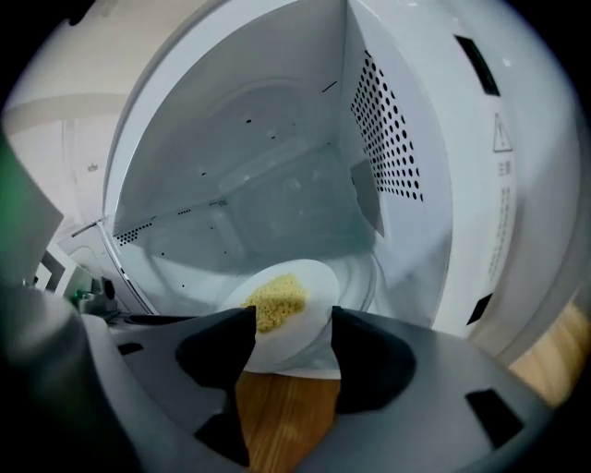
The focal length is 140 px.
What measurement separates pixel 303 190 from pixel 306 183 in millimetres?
17

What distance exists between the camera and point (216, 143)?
12.7cm

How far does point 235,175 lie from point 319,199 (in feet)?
0.568

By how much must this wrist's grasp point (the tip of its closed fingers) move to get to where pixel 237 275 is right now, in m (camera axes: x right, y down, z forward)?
(-0.118, 0.027, 0.182)

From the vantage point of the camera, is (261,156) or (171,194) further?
(261,156)

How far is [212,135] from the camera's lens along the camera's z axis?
0.109 m

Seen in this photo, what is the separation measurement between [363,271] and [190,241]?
11.56 inches

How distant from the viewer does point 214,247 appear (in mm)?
286

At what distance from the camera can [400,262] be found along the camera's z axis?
0.084 m

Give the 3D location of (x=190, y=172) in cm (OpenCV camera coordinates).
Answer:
(-14.2, -9.1, 15.3)

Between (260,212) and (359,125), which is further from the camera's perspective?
(260,212)

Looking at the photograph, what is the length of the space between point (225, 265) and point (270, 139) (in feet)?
0.868

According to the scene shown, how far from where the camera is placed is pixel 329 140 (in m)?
0.195

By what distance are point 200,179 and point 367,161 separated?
0.225 metres

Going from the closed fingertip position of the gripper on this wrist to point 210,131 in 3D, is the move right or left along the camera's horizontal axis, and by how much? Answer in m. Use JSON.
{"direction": "left", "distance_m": 0.075}

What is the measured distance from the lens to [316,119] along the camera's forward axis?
0.410 feet

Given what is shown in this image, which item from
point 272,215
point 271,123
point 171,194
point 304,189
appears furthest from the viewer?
point 272,215

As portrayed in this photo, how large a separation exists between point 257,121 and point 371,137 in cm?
11.2

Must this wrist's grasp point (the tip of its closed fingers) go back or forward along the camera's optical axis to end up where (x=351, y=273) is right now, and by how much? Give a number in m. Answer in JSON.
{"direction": "forward", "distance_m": 0.050}

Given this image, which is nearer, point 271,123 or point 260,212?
point 271,123

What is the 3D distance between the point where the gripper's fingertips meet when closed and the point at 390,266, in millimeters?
97

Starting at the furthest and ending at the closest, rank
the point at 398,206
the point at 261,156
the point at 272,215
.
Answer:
the point at 272,215
the point at 261,156
the point at 398,206

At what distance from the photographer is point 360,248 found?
0.674 feet

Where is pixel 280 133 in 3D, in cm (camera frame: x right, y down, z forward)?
(-1.9, -13.7, 15.5)

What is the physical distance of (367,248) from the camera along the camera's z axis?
0.624 feet

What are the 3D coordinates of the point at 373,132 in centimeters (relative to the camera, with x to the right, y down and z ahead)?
(4.4, -5.9, 6.0)

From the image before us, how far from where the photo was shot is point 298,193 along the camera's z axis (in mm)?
288
